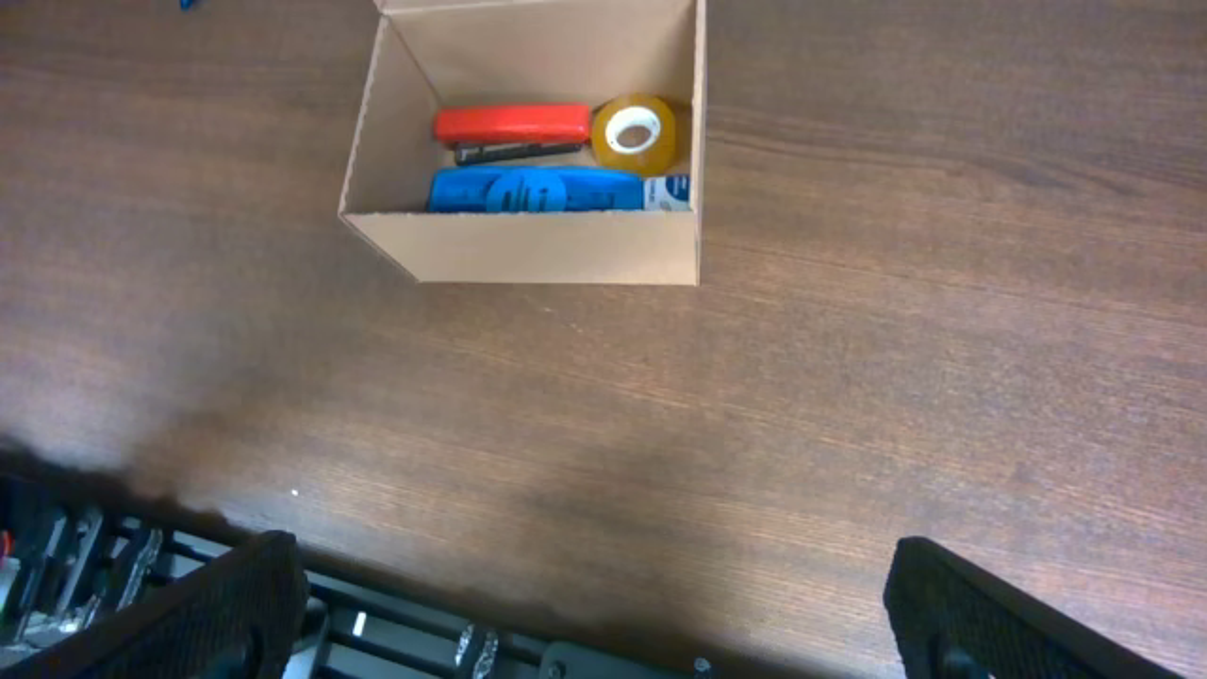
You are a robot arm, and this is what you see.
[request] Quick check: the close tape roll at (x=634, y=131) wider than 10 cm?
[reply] nope
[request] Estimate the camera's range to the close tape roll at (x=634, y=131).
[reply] 42.0 cm
